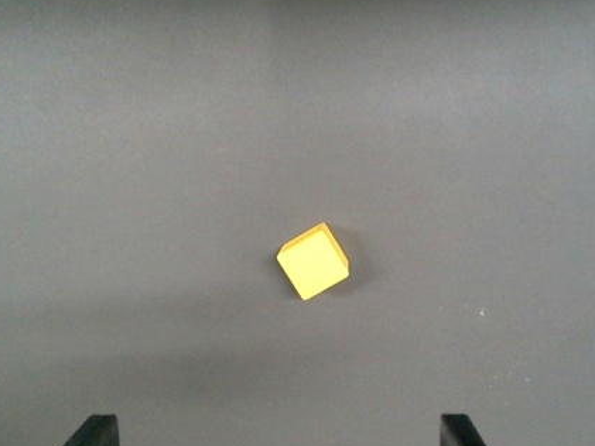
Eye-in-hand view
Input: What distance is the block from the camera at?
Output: ~0.512 meters.
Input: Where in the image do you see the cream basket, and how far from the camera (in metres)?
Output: Not in frame.
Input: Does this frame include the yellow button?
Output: No.
